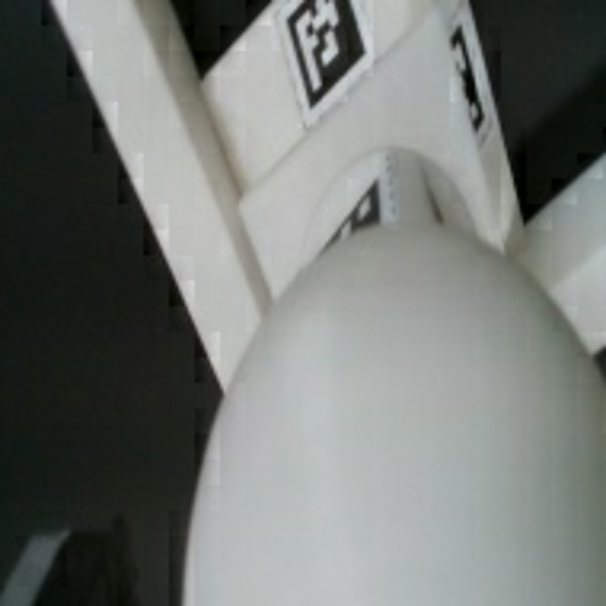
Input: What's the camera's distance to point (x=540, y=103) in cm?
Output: Estimated at 17.7 centimeters.
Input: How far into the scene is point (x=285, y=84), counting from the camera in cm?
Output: Roughly 16.4 centimeters from the viewpoint.
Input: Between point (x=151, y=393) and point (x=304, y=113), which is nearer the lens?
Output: That's point (x=304, y=113).
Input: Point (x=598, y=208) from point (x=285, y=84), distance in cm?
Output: Around 10.8 centimeters, point to point.
